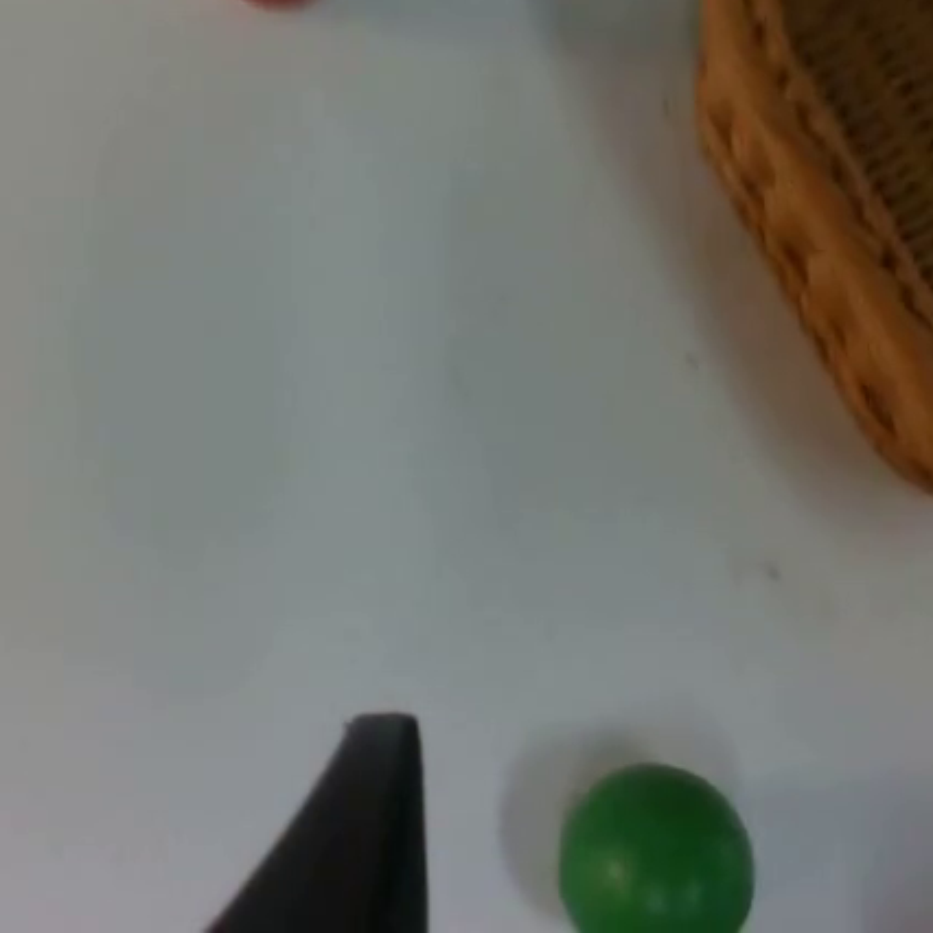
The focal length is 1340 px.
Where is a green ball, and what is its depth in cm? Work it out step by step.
Location: (653, 850)
Endpoints: (559, 847), (750, 847)
Apparent size = 750 - 559 = 191 px
Actual size ≈ 4.1 cm
Distance from the camera = focal length * actual size / apparent size = 1340 * 4.1 / 191 = 28.8 cm
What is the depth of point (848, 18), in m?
0.375
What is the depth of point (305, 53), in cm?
33.6
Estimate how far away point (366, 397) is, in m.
0.320
